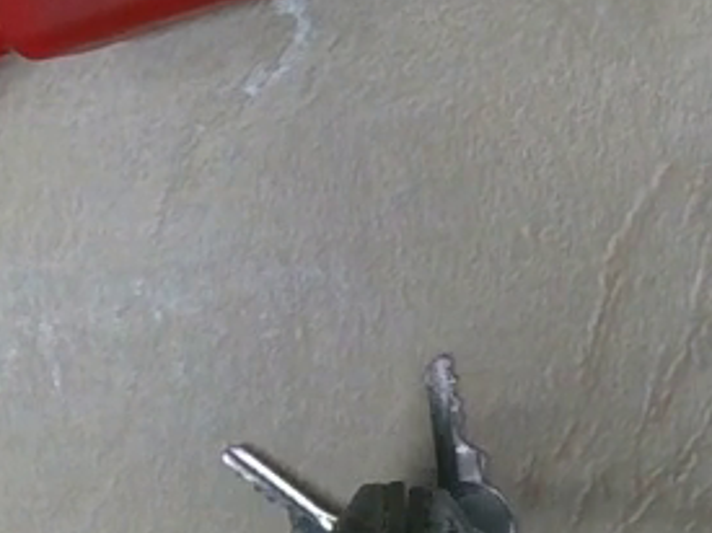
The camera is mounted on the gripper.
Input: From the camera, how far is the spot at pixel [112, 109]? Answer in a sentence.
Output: The spot at pixel [112, 109] is at a depth of 145 mm.
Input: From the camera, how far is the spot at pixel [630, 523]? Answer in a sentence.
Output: The spot at pixel [630, 523] is at a depth of 152 mm.
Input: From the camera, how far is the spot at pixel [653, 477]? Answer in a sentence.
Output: The spot at pixel [653, 477] is at a depth of 149 mm.
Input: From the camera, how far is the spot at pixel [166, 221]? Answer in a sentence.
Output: The spot at pixel [166, 221] is at a depth of 149 mm.
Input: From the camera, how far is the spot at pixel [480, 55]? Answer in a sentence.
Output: The spot at pixel [480, 55] is at a depth of 135 mm.
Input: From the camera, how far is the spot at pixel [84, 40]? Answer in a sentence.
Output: The spot at pixel [84, 40] is at a depth of 125 mm.
